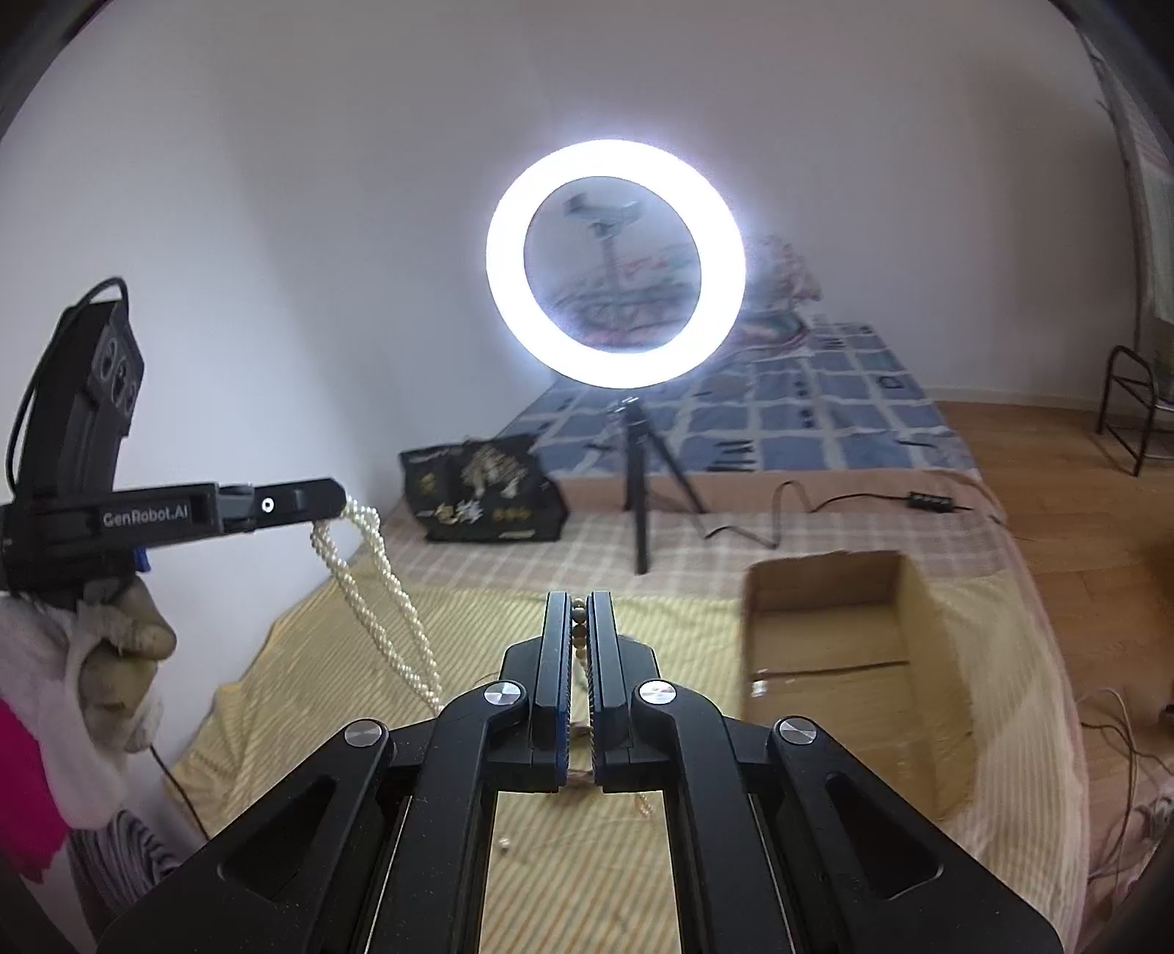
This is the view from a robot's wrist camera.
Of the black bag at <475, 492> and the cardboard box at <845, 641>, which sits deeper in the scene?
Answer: the black bag
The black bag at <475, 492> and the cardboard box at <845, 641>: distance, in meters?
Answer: 0.498 meters
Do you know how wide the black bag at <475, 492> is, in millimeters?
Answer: 144 millimeters
